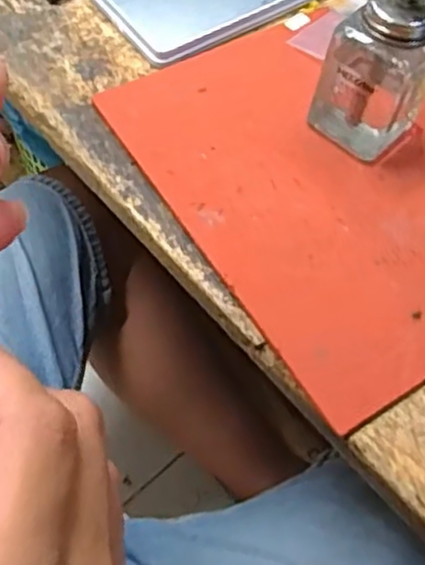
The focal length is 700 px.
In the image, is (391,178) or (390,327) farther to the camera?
(391,178)

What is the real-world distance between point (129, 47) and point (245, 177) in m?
0.141

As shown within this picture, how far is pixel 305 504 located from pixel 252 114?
0.815ft

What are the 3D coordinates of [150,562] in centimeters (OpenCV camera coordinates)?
(-4.0, 16.8, 46.2)

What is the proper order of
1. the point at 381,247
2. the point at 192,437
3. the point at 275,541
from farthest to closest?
1. the point at 192,437
2. the point at 275,541
3. the point at 381,247

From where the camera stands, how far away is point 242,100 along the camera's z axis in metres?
0.456

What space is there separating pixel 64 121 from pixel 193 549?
0.279 meters

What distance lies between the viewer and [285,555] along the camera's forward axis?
441 millimetres

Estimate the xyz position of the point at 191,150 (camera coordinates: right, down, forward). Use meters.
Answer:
(-0.013, -0.083, 0.429)

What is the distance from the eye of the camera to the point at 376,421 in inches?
14.33

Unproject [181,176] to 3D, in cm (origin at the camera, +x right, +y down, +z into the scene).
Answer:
(-1.9, -6.5, 42.0)

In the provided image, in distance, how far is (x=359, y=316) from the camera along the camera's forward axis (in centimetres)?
38.6

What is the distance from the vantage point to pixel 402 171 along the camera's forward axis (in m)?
0.436

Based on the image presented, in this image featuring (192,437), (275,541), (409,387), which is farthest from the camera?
(192,437)

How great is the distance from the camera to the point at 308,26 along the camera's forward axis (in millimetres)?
495

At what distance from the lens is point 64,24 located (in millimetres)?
486

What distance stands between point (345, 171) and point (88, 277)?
11.98 inches

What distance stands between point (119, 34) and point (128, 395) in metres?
0.380

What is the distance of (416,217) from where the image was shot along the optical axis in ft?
1.379

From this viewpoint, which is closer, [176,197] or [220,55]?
[176,197]

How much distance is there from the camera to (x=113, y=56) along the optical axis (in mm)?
471

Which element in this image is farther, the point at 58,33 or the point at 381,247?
the point at 58,33

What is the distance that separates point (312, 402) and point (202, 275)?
0.289 feet
